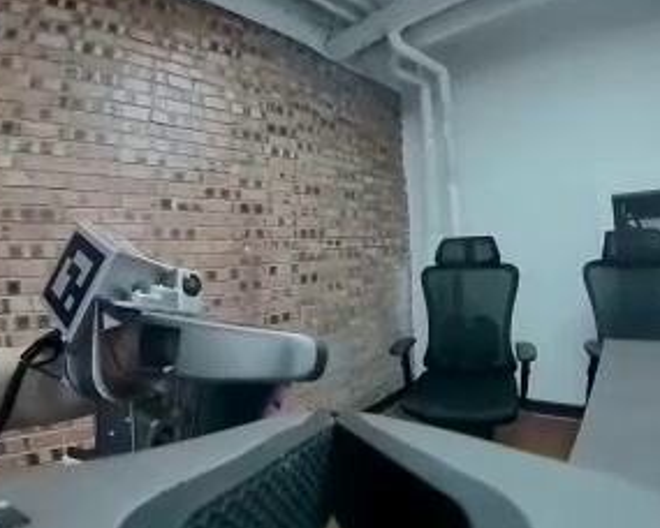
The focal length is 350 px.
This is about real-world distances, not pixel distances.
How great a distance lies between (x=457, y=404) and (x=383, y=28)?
191.1cm

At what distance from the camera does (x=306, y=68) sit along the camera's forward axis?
1799 millimetres

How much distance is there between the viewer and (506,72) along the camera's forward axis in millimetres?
1878

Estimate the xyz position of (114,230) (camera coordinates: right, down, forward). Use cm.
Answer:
(-76.5, -10.7, 112.5)

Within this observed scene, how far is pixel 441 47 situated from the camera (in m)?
2.168

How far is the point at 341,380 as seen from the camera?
1949 millimetres

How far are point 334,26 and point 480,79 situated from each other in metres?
1.020

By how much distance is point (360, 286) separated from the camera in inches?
82.36

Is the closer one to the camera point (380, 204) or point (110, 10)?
point (110, 10)

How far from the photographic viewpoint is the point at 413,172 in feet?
7.967

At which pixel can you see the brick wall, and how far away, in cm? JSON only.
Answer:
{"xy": [177, 128], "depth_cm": 128.1}

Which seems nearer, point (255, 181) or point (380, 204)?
point (255, 181)

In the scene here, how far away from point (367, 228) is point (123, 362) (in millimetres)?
1998

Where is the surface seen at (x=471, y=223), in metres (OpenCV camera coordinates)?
(0.914, -0.253, 2.145)

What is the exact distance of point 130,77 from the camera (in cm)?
112.7

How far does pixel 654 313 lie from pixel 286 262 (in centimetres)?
177.3

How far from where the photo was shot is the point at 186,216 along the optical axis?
132.6cm

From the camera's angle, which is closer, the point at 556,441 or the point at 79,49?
the point at 79,49
